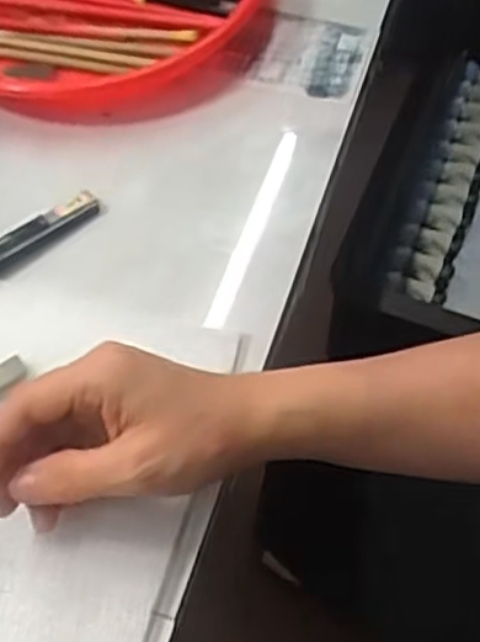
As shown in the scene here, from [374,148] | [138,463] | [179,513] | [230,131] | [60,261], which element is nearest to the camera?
[138,463]

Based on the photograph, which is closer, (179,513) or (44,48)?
(179,513)

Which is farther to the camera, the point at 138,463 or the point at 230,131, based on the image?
the point at 230,131

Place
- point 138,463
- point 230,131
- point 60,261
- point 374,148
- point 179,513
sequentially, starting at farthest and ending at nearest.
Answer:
point 374,148
point 230,131
point 60,261
point 179,513
point 138,463

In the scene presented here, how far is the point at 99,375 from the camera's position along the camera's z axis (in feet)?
1.13

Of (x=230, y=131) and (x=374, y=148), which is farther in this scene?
(x=374, y=148)

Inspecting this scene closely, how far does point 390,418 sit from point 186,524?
0.10 m

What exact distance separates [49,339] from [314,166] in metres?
0.18

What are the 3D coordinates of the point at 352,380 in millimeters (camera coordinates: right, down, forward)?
(52, 27, 385)

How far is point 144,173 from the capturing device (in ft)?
1.63

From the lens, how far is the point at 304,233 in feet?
1.53

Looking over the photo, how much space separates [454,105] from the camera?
2.700 feet

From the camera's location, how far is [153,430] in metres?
0.34

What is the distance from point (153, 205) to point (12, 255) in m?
0.09

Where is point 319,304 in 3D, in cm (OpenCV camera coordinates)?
(6.3, -1.3, 65.7)

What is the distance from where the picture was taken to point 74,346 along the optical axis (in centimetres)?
42.9

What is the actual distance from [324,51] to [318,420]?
289mm

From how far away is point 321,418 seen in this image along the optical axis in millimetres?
367

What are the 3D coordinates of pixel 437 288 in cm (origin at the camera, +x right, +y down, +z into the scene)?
(16.8, -2.8, 70.2)

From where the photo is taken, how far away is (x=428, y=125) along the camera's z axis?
2.588 feet

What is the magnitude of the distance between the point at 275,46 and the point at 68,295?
233 millimetres

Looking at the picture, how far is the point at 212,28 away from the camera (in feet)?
1.76

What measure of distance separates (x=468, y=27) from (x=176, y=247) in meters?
0.93
